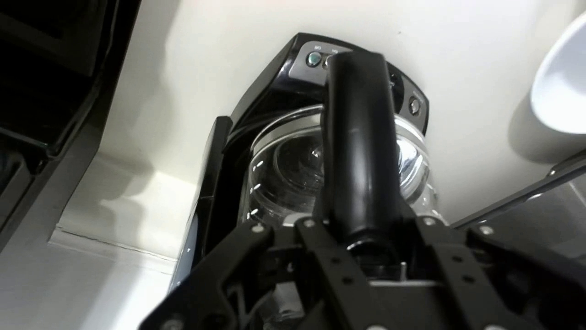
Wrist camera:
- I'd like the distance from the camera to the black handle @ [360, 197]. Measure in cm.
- 13.5 centimeters.
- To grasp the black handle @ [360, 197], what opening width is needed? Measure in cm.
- 3.2 centimeters.
